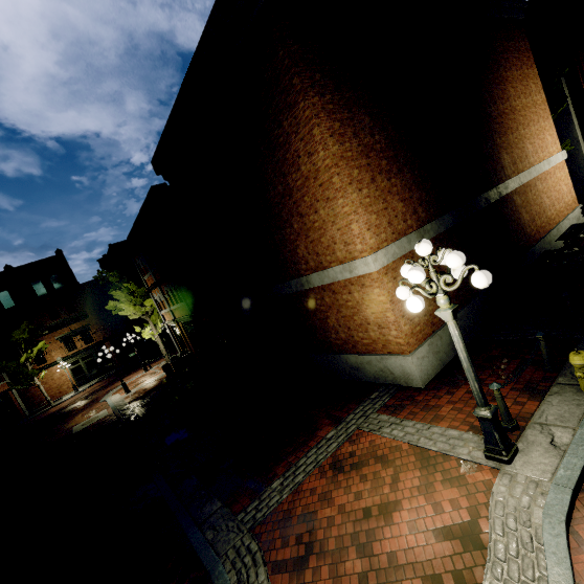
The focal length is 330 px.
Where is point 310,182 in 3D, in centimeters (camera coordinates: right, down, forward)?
(46, -274, 852)

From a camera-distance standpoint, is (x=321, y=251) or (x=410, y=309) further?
(x=321, y=251)

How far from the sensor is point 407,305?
4.69 m

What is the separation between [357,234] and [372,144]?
2461 mm

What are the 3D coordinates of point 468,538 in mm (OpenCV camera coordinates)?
(2353, 3287, 4412)

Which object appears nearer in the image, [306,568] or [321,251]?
[306,568]

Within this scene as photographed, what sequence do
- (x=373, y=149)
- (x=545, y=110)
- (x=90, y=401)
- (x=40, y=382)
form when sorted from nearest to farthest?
1. (x=373, y=149)
2. (x=545, y=110)
3. (x=90, y=401)
4. (x=40, y=382)

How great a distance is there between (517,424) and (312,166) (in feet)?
22.2

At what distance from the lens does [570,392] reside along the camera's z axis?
19.9 ft

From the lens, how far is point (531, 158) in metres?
13.9

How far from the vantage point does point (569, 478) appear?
4544 millimetres

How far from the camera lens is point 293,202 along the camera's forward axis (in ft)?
30.5

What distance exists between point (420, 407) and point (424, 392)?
59cm

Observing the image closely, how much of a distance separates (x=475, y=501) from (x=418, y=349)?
396 centimetres

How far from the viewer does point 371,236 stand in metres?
8.14

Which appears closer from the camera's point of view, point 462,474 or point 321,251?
point 462,474

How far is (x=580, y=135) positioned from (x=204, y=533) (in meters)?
26.8

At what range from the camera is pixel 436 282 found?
5016 millimetres

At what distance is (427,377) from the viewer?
8400 millimetres

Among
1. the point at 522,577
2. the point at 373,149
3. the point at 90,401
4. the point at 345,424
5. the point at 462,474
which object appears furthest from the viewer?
the point at 90,401

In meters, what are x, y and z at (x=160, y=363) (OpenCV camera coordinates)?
(-11.77, 6.44, 29.56)

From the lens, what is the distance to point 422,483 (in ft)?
18.0

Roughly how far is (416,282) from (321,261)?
4755 mm
